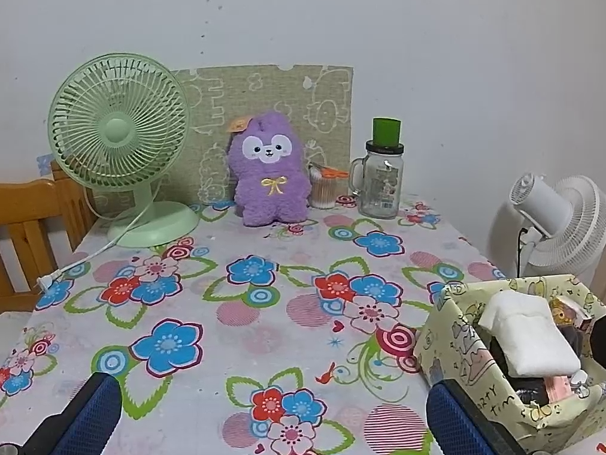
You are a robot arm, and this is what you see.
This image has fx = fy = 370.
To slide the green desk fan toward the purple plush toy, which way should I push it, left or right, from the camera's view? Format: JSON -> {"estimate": "right"}
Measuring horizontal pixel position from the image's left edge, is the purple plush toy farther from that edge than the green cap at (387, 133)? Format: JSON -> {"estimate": "no"}
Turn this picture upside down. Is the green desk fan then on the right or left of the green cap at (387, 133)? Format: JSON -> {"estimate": "right"}
